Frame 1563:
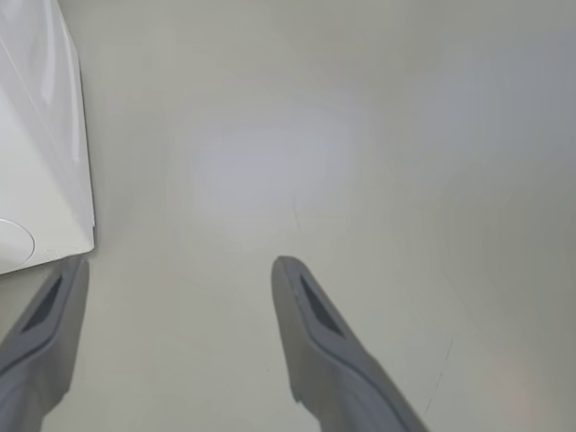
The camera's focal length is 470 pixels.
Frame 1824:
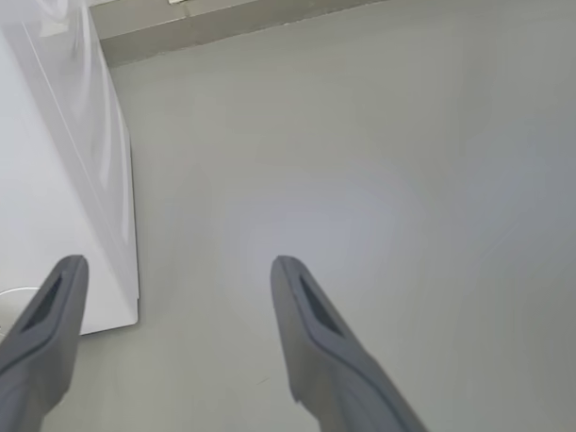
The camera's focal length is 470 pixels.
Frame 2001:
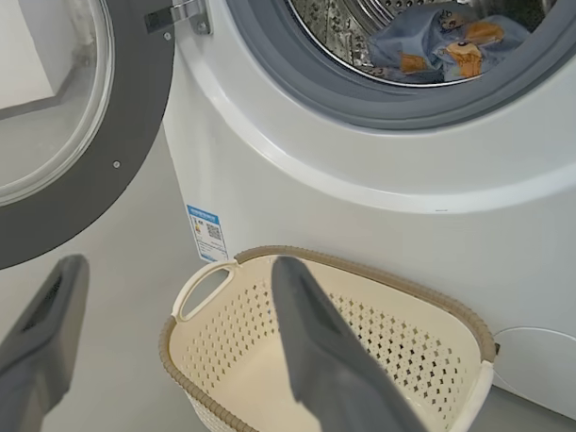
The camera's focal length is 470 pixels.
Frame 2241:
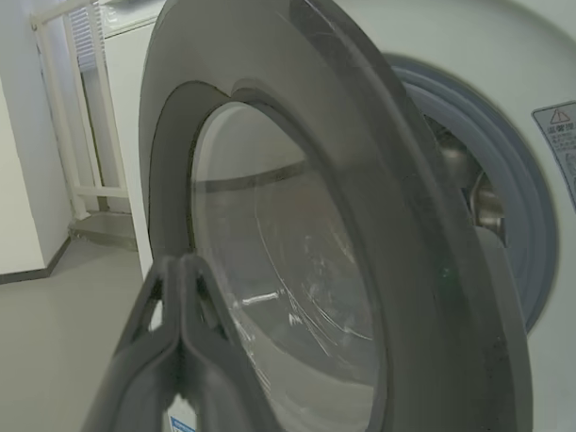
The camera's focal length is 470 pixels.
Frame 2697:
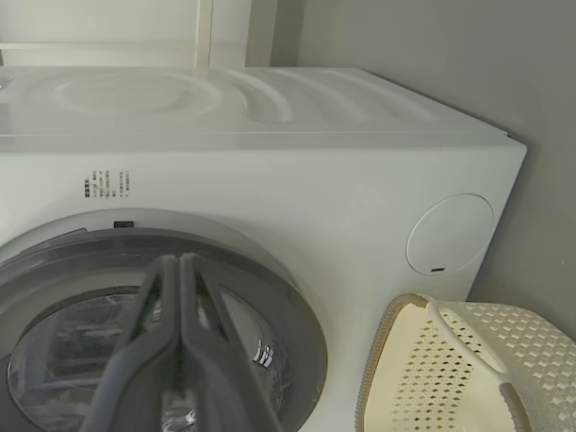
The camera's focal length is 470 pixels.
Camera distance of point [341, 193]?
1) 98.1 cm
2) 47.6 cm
2

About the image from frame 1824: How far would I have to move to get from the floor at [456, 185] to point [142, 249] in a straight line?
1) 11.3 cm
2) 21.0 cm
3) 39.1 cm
3

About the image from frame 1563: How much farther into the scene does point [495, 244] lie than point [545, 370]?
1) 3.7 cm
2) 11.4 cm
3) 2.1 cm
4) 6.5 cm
4

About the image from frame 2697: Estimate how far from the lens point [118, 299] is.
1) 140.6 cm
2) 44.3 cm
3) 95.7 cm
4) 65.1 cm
2

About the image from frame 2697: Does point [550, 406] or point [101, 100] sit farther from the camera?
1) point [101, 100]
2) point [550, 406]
1

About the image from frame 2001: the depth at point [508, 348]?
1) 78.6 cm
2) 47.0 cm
2

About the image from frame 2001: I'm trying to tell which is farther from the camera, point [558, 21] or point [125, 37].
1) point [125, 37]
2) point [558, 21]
1

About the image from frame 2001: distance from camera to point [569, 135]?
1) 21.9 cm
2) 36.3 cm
2

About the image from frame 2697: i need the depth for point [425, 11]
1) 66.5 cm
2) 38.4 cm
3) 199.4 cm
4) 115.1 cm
1

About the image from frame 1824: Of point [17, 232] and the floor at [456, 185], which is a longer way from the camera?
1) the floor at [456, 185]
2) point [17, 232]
1

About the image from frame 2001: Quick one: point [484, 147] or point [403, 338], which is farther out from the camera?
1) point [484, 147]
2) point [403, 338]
2

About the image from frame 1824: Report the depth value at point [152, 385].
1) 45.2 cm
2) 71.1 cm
1

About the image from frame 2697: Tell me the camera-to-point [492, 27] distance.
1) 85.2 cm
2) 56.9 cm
2

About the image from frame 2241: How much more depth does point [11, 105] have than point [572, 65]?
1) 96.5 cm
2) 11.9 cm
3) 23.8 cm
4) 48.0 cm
1

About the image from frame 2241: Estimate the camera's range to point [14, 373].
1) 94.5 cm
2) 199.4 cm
1

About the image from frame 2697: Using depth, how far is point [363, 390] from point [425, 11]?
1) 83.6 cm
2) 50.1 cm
2

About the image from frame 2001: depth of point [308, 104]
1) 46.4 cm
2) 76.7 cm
1

